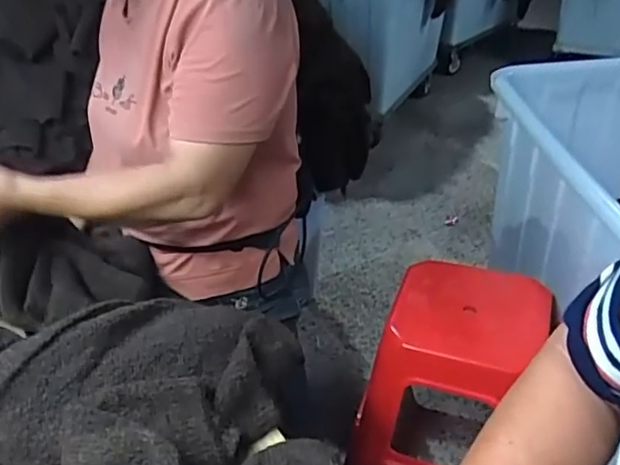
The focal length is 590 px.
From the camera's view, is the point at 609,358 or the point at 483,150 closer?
the point at 609,358

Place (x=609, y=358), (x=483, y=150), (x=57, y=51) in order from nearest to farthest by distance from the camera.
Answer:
(x=609, y=358) < (x=57, y=51) < (x=483, y=150)

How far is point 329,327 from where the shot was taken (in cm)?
184.6

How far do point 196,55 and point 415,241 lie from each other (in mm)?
1714

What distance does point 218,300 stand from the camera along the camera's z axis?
92.0 cm

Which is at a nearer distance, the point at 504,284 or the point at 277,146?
the point at 277,146

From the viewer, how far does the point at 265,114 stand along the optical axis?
740 millimetres

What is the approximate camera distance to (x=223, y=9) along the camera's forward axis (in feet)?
2.327

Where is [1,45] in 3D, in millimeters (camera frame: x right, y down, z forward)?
(-561, -333, 1084)

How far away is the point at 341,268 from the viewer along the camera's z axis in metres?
2.132

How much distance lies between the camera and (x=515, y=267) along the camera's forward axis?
1504mm

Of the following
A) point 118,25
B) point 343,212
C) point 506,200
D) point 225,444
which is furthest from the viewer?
point 343,212

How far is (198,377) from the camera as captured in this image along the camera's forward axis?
665 millimetres

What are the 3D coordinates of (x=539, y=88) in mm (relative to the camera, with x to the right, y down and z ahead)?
(543, -333, 1521)

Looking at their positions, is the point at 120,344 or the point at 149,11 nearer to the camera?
the point at 120,344

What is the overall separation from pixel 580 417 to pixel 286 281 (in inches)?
25.10

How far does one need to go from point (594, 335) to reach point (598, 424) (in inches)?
2.25

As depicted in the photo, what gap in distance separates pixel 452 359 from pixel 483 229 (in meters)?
1.336

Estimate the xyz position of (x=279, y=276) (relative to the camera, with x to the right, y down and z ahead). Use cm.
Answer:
(-5.1, 7.4, 95.0)

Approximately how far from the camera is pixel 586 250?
3.963 ft

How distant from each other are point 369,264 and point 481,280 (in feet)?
2.839

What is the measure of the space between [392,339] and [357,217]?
4.038 ft

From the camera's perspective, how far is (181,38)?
0.718 metres
